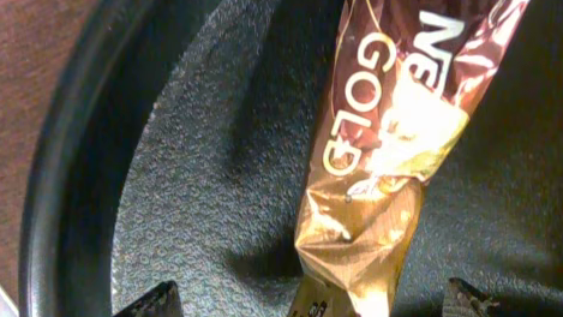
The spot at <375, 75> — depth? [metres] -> 0.082m from the camera.
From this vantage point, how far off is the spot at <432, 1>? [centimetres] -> It's 7.7cm away.
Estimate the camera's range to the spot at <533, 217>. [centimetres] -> Around 11.2cm.
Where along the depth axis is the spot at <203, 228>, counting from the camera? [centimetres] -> I'd say 12.1cm.
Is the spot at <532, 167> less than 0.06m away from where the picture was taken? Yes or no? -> No
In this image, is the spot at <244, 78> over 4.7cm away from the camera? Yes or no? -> Yes
